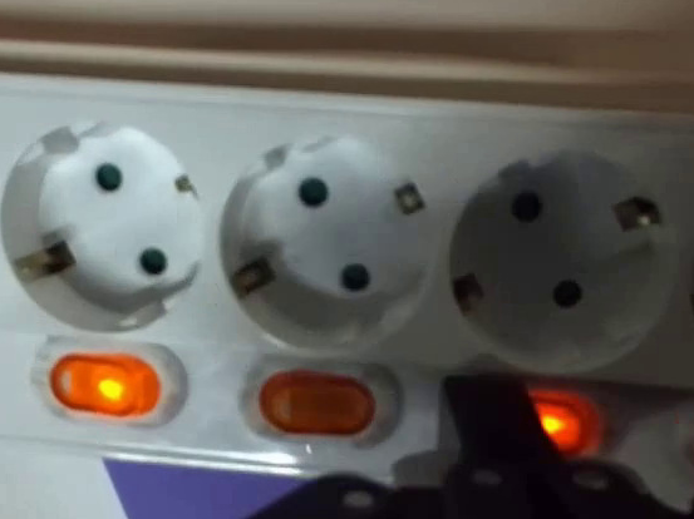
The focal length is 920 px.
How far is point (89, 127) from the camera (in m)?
0.170
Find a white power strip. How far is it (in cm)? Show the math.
Position in the image: (688, 262)
Endpoints: (421, 453), (443, 102)
Size in the image = √((443 - 421)² + (453 - 102)²) = 352 px
True size ≈ 6.6 cm
Depth = focal length × true size / size in the image = 920 × 6.6 / 352 = 17.2 cm
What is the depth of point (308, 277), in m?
0.186
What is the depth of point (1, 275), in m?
0.176
